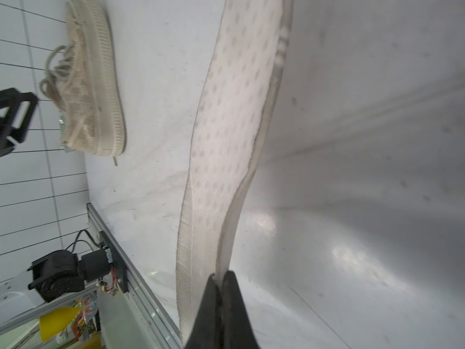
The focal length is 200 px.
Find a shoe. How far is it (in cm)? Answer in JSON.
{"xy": [78, 84], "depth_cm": 31.8}
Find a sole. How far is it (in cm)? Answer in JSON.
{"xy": [109, 122], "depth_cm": 33.6}
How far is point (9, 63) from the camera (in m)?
0.534
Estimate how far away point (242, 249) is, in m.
0.171
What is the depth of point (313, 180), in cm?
11.9
